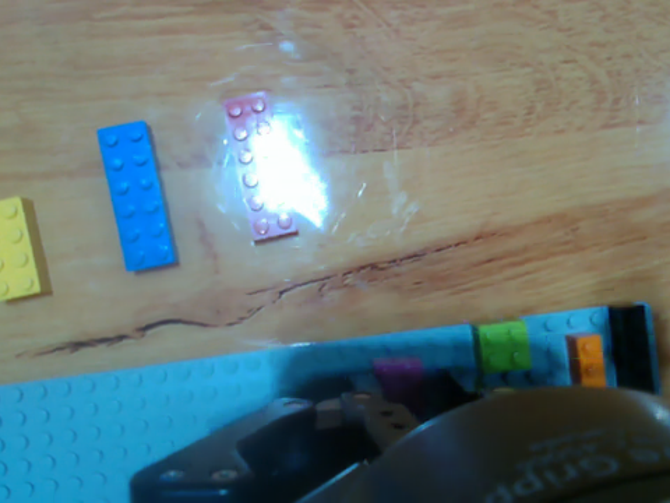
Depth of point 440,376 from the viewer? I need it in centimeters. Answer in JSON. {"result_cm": 21.2}
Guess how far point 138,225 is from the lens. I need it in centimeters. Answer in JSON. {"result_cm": 20.8}
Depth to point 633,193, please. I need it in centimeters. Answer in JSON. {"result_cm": 23.0}
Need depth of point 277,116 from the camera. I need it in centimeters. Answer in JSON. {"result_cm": 22.1}
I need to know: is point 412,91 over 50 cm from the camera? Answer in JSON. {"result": false}
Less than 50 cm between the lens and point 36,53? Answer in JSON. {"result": true}
